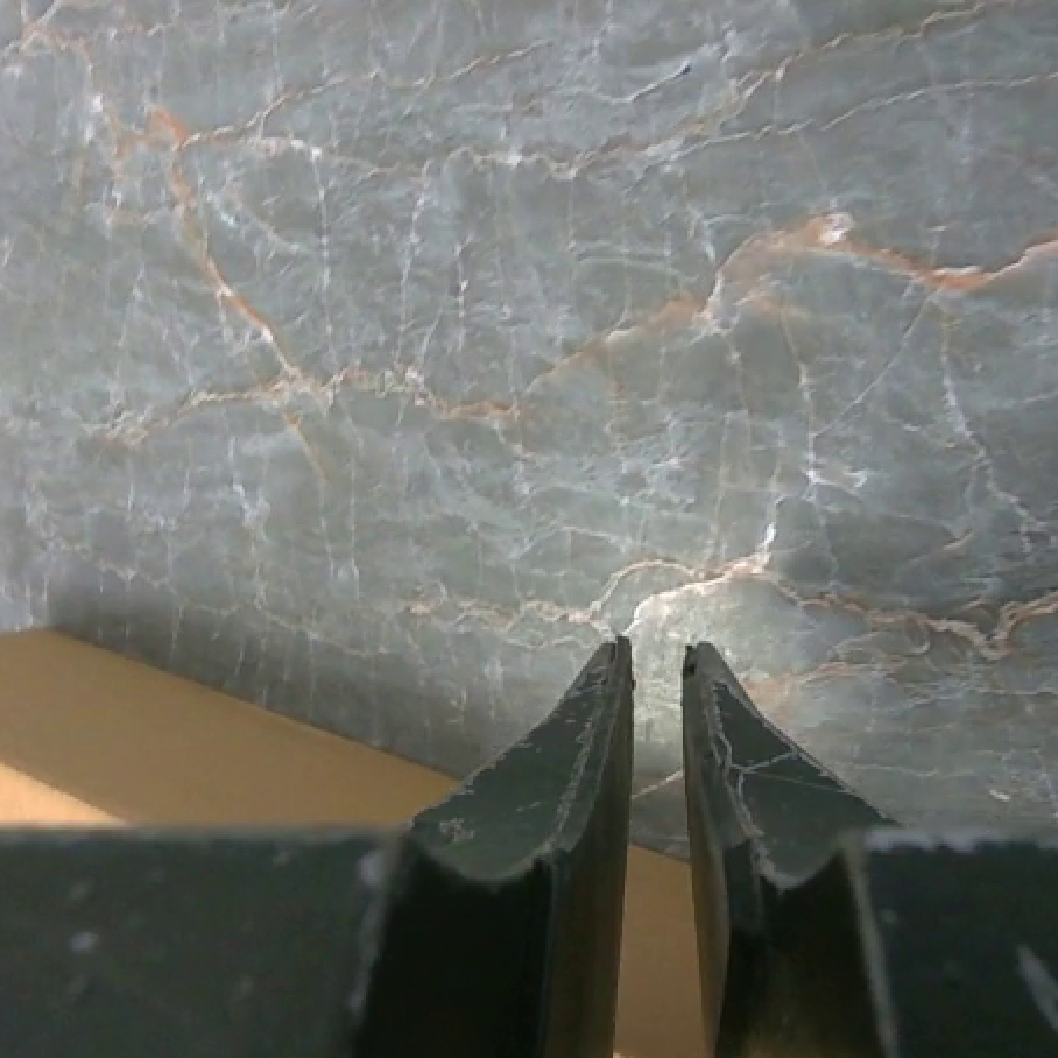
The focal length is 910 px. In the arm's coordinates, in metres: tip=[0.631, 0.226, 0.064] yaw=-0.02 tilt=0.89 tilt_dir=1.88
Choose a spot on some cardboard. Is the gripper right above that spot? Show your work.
Cardboard: pixel (47, 728)
Where the gripper would land: (732, 631)
Offset right in the picture ≈ -0.156 m
Offset up in the picture ≈ -0.026 m
Picture right, in the arm's axes = (cos(yaw), sin(yaw)) = (cos(-0.02), sin(-0.02)) = (1.000, -0.020)
Picture up, in the arm's axes = (-sin(yaw), cos(yaw)) = (0.020, 1.000)
Move = offset right × picture right + offset up × picture up = -0.156 × (1.000, -0.020) + (-0.026) × (0.020, 1.000) = (-0.157, -0.023) m
New position = tip + move = (0.631, 0.226) + (-0.157, -0.023) = (0.474, 0.203) m
Length of the move = √((-0.157)² + (-0.023)²) = 0.159 m
Lined up (within 0.02 m)? 0.159 ≥ 0.02, so no
